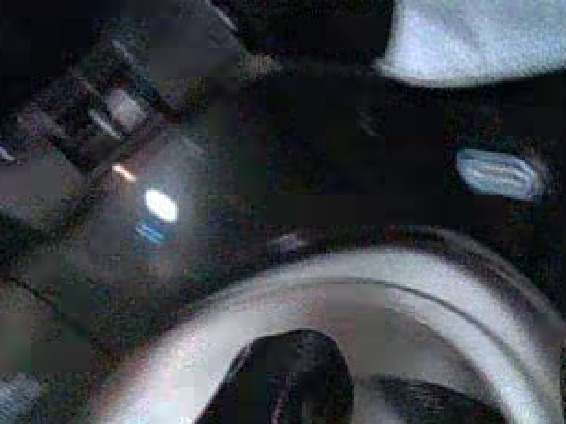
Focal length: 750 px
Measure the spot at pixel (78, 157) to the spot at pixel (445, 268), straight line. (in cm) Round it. Looks like 20 cm.
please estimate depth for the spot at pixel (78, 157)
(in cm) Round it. About 42 cm.
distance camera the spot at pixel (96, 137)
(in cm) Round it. It's roughly 42 cm from the lens.
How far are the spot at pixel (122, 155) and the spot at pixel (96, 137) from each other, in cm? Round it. I'd say 2 cm.
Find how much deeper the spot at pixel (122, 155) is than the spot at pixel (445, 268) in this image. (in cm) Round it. Roughly 6 cm.
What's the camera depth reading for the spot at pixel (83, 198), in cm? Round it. Close to 44 cm.
